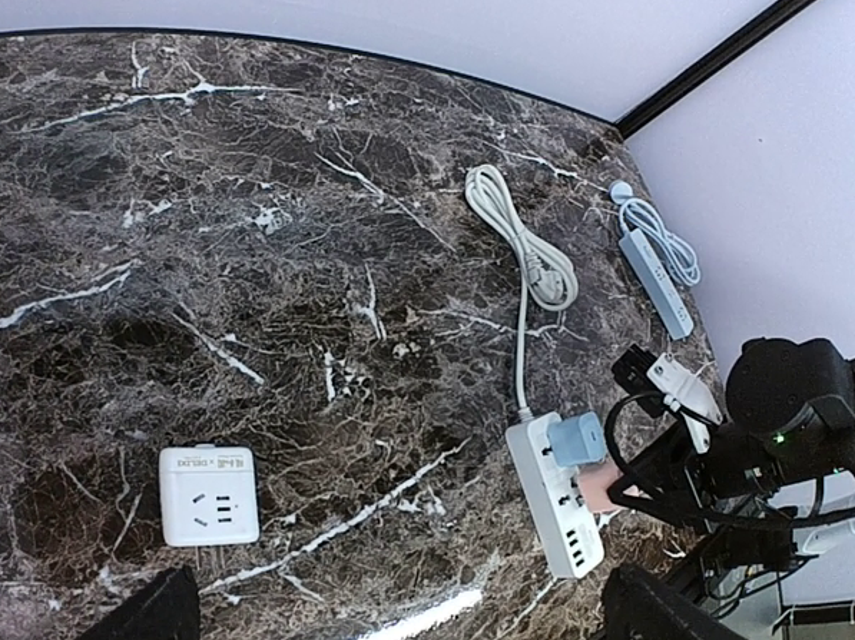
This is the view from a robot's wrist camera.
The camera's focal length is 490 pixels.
In an unmirrored copy of the camera image, which side of the plug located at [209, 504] would the pale blue adapter appear on: right or left?
right
After rotating the image a quarter turn to the left, would the plug sit below or above the pale blue adapter?
below
If I tell someone to run a cable straight from the camera to one object, which needs less cable, the pale blue adapter or the plug?
the plug
If a radar at the camera scanned the scene, which of the plug or the pale blue adapter would give the longer echo delay?
the pale blue adapter
